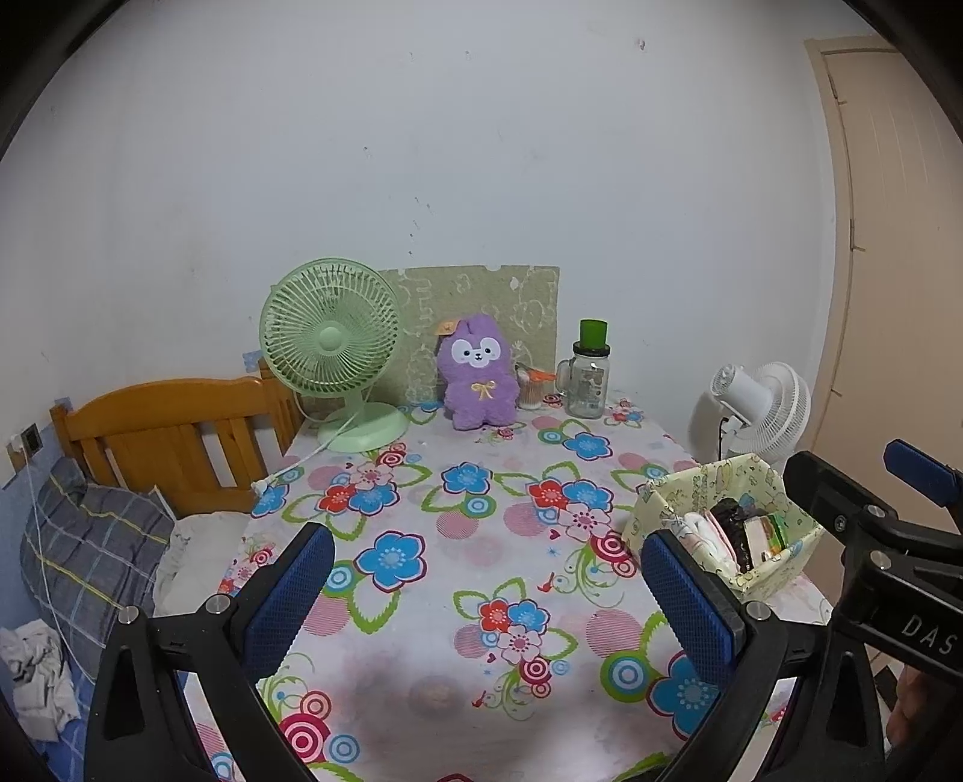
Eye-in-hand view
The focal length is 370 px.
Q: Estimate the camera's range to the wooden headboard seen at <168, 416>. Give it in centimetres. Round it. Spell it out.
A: Sixty-five centimetres
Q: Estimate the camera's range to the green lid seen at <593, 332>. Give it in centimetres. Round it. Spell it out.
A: Sixty-five centimetres
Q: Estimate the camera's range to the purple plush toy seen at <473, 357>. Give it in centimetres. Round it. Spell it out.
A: Sixty-seven centimetres
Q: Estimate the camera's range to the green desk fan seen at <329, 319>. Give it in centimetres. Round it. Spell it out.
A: Forty-seven centimetres
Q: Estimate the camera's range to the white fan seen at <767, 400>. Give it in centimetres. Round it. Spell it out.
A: Seventy-three centimetres
